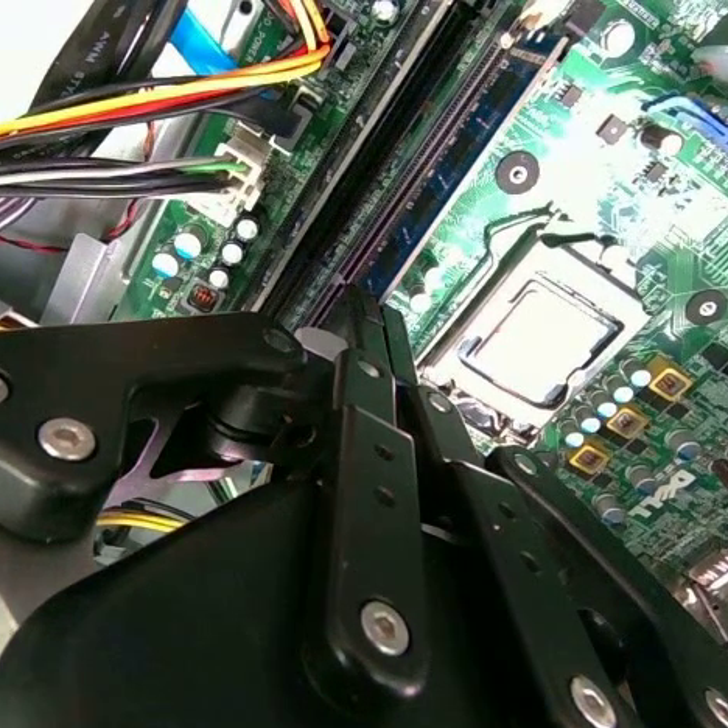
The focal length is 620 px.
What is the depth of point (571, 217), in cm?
17.6
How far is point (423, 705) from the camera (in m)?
0.065
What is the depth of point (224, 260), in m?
0.178
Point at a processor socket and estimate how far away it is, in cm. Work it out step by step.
Pixel: (549, 318)
Opposite edges: (476, 397), (598, 264)
Apparent size = √((598 − 476)² + (397 − 264)²) = 180 px
Real size ≈ 5.5 cm
Depth = focal length × real size ÷ apparent size = 620 × 5.5 ÷ 180 = 18.9 cm
